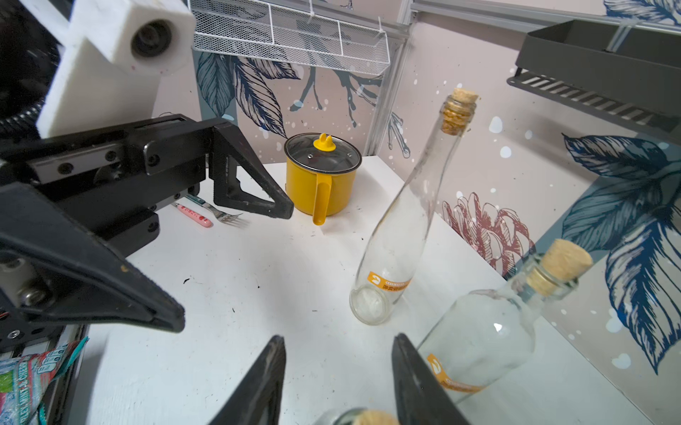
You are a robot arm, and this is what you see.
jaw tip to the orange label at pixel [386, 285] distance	23.7 cm
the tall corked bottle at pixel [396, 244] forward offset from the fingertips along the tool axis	17.9 cm
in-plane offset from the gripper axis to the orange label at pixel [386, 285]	right by 6.2 cm, down by 13.9 cm
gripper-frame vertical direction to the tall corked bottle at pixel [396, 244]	down
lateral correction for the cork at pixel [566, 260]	right
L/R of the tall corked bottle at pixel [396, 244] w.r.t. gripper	right
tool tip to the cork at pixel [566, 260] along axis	6.8 cm
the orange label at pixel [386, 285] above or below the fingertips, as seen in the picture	above
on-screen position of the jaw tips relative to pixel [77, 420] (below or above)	above
